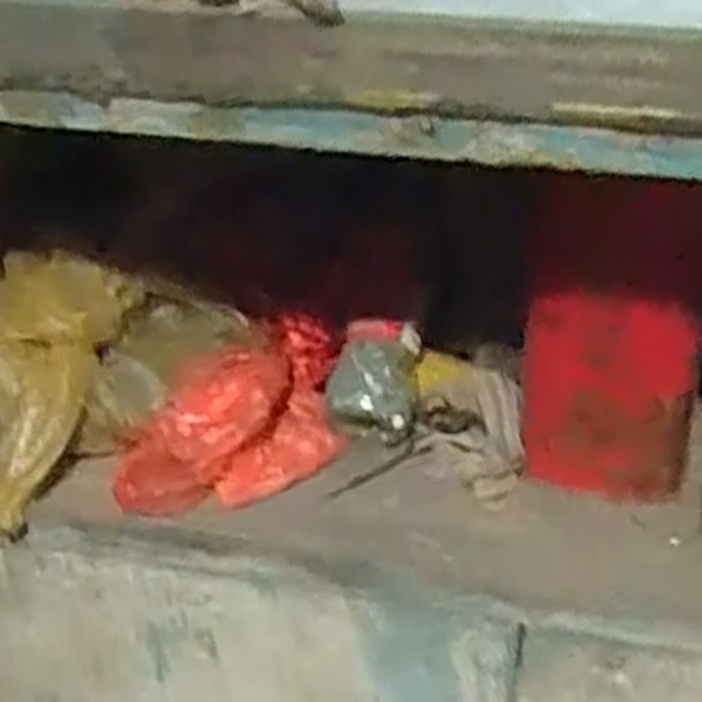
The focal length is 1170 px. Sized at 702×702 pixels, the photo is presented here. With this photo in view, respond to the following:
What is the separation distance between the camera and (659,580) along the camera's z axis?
0.78 m

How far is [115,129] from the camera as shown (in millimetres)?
642

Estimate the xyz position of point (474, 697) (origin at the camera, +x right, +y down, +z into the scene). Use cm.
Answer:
(8.7, 24.4, 82.5)

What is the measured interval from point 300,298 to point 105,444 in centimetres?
18.3

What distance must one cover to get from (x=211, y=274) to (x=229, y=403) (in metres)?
0.11

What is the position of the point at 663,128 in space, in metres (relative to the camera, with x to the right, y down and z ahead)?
(0.149, -0.106, 0.560)

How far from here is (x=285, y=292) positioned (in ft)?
2.96

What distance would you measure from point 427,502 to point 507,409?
9.0 cm

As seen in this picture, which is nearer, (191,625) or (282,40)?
(282,40)

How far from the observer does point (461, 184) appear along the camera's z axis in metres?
0.80

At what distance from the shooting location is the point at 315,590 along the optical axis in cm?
80.2

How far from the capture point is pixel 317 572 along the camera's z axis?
0.80m

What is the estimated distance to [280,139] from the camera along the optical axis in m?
0.61

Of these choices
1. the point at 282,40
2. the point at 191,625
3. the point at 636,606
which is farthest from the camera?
the point at 191,625

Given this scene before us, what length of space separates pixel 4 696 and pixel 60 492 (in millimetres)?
196

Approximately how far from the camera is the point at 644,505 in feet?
2.71

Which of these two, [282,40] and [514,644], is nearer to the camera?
[282,40]

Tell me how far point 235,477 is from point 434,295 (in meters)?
0.20

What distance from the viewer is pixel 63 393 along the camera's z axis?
86.8 cm

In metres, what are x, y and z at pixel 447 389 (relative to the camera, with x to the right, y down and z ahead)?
(0.073, 0.029, 0.879)

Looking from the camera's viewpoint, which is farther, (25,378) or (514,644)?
(25,378)

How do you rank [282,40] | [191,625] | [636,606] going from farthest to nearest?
[191,625] → [636,606] → [282,40]

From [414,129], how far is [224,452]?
320 mm
